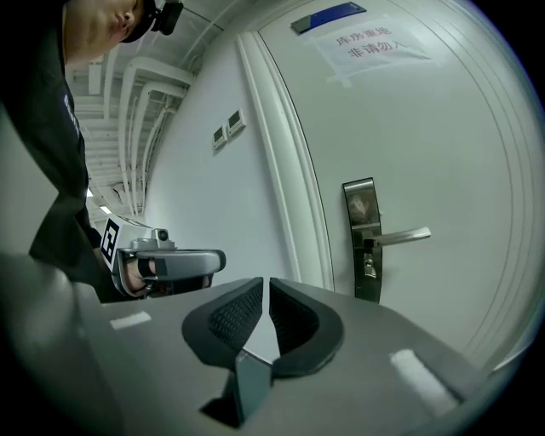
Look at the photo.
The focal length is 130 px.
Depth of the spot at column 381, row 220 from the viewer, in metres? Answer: 0.240 meters
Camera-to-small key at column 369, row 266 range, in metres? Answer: 0.256 meters
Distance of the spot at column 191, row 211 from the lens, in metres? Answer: 0.740 meters
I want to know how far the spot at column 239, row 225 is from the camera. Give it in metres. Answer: 0.494 meters
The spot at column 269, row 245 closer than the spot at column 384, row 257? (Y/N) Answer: N
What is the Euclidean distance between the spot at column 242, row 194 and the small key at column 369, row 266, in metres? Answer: 0.451 meters
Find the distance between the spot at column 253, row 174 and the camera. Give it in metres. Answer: 0.423 meters
